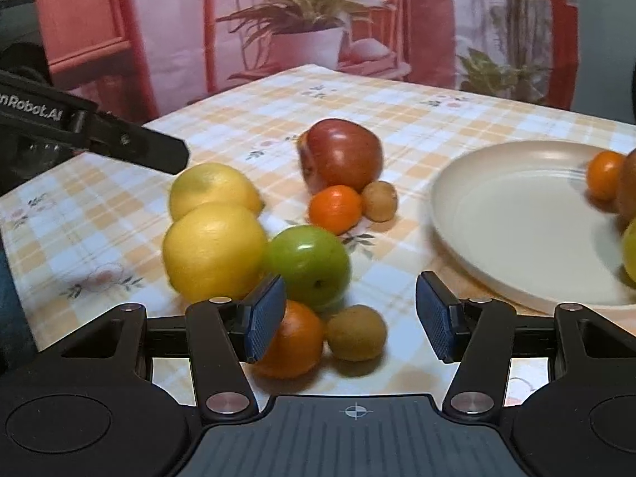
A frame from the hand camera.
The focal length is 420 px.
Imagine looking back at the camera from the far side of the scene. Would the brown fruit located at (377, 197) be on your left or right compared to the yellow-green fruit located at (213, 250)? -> left
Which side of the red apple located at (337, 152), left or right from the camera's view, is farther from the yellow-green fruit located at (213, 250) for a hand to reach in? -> right
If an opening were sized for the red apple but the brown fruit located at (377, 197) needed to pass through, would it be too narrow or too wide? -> too wide
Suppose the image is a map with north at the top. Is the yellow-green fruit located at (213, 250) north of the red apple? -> no
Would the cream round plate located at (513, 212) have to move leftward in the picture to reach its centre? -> yes
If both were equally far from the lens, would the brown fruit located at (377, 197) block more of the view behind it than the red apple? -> no
